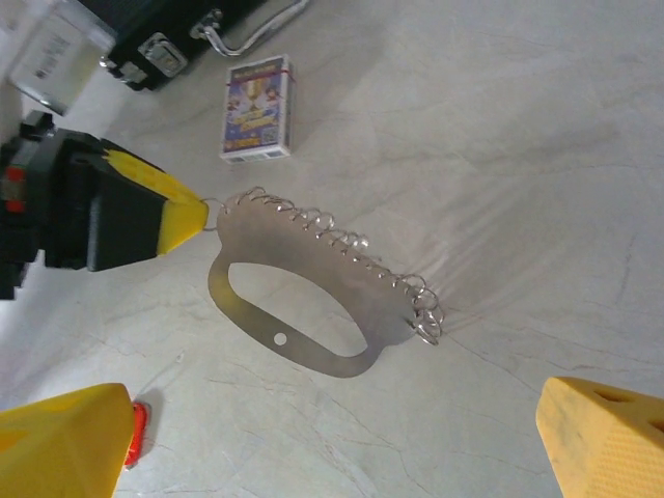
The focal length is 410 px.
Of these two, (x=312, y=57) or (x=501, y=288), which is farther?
(x=312, y=57)

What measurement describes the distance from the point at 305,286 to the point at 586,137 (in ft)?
0.719

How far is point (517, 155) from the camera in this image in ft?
0.918

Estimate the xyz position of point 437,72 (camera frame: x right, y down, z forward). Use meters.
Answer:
(0.085, -0.138, 0.314)

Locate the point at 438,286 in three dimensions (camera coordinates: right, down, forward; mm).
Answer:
(76, 25, 279)

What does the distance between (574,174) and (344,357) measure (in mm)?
197

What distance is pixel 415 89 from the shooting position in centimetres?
31.7

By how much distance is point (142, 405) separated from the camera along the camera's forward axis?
0.343 meters

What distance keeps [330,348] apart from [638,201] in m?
0.220

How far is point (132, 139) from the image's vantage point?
41.8 cm

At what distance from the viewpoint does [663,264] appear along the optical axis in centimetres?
23.7

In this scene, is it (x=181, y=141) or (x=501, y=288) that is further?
(x=181, y=141)

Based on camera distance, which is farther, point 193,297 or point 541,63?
point 193,297

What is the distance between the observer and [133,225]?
21.6 cm

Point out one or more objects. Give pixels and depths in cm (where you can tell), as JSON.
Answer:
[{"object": "small card box", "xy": [256, 122], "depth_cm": 34.3}, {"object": "keyring", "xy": [311, 254]}]

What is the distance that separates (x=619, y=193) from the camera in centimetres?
25.3

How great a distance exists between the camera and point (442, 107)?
307 mm

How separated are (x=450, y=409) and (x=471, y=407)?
0.042ft
